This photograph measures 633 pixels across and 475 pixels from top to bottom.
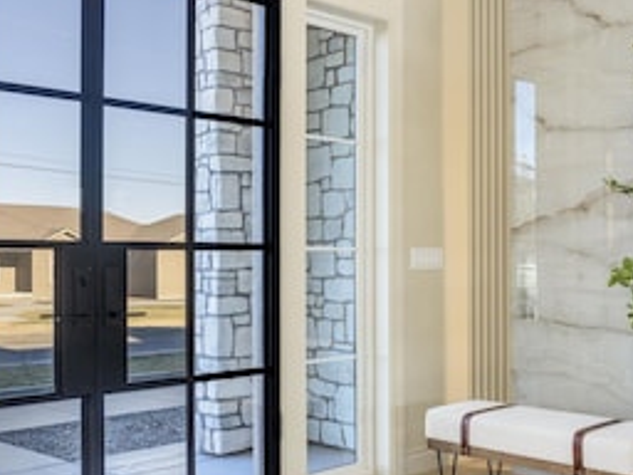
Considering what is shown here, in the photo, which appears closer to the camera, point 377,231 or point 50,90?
point 50,90

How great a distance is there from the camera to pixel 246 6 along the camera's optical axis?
155 inches

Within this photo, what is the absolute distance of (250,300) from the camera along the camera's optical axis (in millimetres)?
3954

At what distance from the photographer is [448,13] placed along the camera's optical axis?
473 cm

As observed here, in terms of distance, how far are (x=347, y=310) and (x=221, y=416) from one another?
90cm

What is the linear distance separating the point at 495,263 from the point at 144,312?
1.98m

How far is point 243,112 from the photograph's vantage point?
393 cm

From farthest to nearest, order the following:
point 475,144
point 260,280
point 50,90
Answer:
point 475,144 → point 260,280 → point 50,90

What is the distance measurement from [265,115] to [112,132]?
733 mm

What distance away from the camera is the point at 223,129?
3.87 m

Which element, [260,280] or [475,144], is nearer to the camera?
[260,280]

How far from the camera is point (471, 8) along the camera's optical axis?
15.7 ft

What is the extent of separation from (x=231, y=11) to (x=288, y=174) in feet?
2.45

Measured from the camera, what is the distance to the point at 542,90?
4446mm

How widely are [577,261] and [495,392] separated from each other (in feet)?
2.88

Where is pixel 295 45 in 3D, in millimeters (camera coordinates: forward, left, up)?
(4024, 78, 873)

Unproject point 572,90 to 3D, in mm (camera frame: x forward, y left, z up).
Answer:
(4305, -1317, 757)

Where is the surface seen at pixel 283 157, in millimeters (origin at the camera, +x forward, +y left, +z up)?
(3972, 133, 361)

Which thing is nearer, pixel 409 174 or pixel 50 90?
pixel 50 90

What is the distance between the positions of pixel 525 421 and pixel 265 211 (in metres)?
1.49

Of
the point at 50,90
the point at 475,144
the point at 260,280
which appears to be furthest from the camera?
the point at 475,144

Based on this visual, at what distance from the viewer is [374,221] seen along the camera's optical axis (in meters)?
4.50

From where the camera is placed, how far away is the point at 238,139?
12.9 ft
